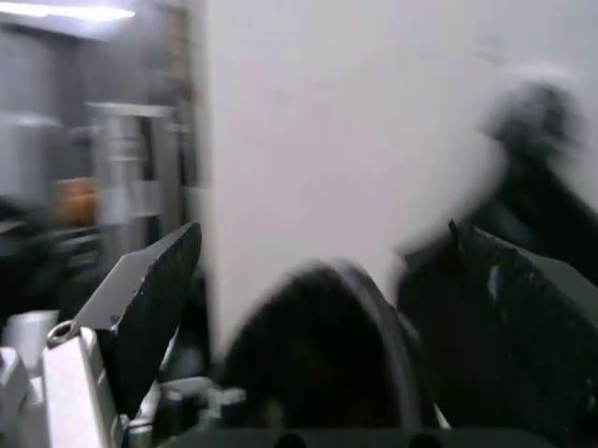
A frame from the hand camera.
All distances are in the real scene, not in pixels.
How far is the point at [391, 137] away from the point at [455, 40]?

0.131 metres or so.

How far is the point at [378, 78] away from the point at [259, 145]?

0.337 metres or so.

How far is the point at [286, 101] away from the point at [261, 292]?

0.365 metres or so.

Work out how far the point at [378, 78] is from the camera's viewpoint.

0.496 metres from the camera.

